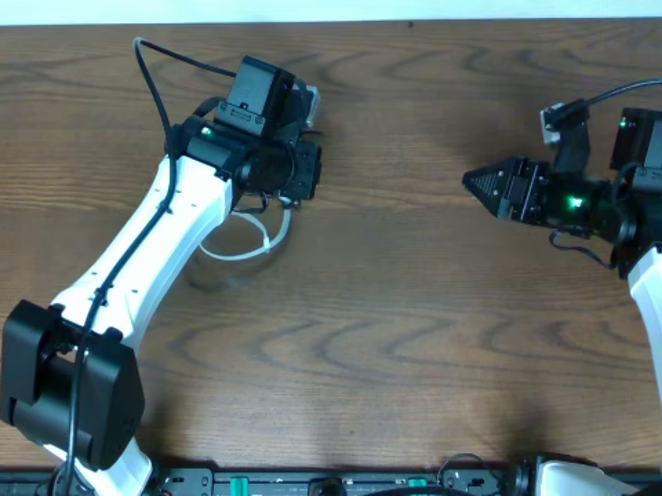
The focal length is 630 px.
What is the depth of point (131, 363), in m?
0.438
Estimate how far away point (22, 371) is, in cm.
45.0
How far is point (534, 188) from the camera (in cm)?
64.4
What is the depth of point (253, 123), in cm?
60.2
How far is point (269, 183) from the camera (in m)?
0.679
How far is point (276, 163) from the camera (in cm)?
66.6
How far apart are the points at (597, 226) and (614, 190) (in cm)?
3.7
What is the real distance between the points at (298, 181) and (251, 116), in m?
0.130
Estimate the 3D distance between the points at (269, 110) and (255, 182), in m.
0.078
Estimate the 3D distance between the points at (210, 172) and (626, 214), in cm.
35.0
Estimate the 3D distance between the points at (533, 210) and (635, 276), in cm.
15.1
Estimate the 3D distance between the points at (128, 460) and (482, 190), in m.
0.472
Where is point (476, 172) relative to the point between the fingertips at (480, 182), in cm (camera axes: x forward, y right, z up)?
-3.3, -1.5, 0.8
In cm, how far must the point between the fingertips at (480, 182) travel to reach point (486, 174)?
4.8
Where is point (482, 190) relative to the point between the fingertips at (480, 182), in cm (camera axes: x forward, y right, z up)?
-4.4, -1.3, -1.4
